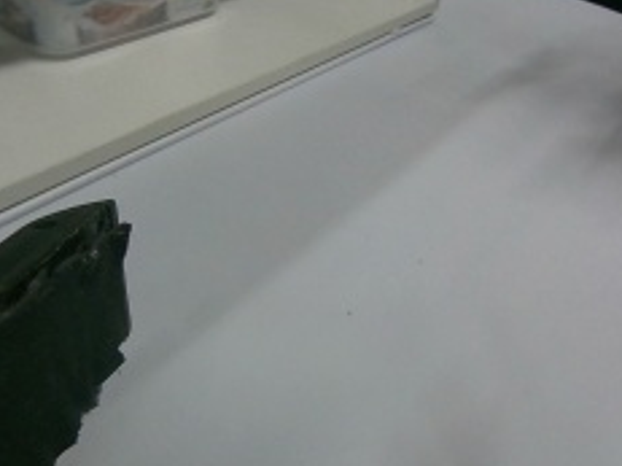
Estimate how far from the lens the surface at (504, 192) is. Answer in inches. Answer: The depth is 10.5 inches.
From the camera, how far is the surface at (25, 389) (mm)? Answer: 68 millimetres, roughly.
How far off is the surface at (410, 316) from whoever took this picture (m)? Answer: It's 0.206 metres away.
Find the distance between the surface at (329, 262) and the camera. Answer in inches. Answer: 8.7 inches.
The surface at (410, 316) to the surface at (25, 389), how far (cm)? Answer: approx 15.4 centimetres
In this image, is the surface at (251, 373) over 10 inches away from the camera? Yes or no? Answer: no
